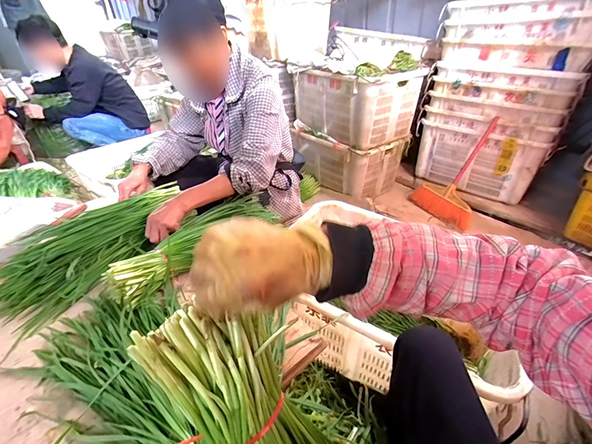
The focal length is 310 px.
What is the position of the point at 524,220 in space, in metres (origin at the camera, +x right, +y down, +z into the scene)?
(1.159, -0.009, 1.551)

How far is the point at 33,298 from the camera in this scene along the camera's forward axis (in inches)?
26.35

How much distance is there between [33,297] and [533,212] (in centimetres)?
196.4

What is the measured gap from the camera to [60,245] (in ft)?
2.396

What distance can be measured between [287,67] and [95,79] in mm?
1214

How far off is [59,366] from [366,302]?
0.580m

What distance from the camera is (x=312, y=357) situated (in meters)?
0.588

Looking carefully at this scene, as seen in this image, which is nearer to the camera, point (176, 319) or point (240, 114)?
point (176, 319)

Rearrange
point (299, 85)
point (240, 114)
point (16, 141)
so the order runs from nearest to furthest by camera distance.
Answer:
point (240, 114) → point (299, 85) → point (16, 141)

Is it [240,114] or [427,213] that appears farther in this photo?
[427,213]

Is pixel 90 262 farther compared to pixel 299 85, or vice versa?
pixel 299 85

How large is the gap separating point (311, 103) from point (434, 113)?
2.141ft

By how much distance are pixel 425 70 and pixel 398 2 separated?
909mm

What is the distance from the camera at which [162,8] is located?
74.9 cm

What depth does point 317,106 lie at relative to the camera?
1.618m

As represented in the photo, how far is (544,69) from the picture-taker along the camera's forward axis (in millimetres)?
1293

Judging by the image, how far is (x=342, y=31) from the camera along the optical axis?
192.6 centimetres

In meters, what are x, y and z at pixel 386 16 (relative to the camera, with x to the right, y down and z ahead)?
(0.635, -1.448, 2.150)

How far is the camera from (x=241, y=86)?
2.997ft

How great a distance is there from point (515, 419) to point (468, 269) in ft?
1.821

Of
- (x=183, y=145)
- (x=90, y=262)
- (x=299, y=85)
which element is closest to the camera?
(x=90, y=262)

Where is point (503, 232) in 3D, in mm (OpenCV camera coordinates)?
(1082, 56, 1591)

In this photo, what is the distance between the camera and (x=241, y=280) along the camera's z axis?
0.229m
